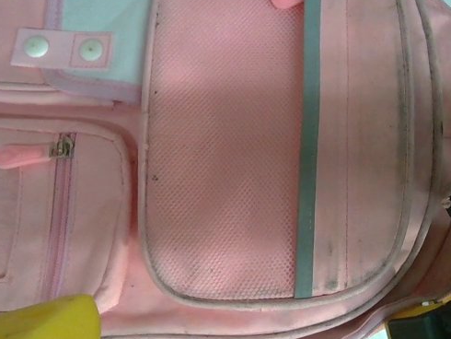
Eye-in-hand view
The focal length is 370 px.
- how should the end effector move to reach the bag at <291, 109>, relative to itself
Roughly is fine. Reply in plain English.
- About 1 centimetre to the right, 2 centimetres up and 14 centimetres forward.
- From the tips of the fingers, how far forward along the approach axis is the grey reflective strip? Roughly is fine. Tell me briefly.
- 13 centimetres from the fingertips.
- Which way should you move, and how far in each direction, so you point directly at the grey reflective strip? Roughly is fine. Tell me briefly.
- I'd say 2 centimetres to the right and 1 centimetre up.
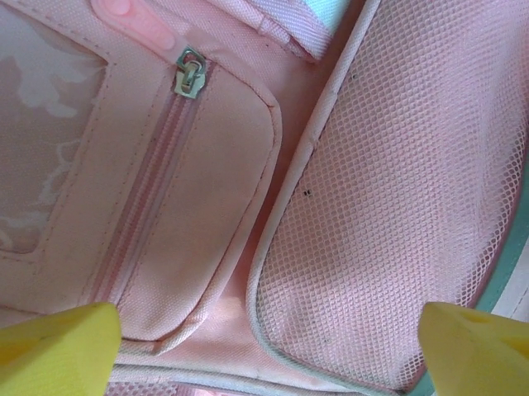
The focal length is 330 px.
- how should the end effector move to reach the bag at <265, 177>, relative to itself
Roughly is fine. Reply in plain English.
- About 0 centimetres to the left, 3 centimetres up and 4 centimetres forward.
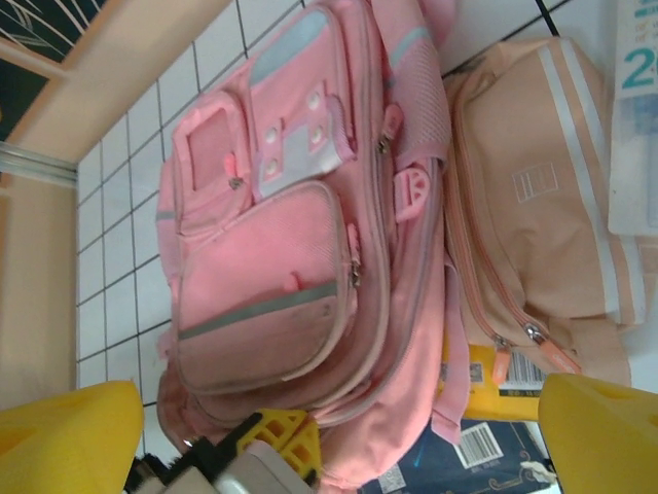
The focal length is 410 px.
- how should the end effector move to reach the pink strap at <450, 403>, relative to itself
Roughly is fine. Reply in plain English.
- About 8 centimetres to the right, 14 centimetres down and 13 centimetres forward.
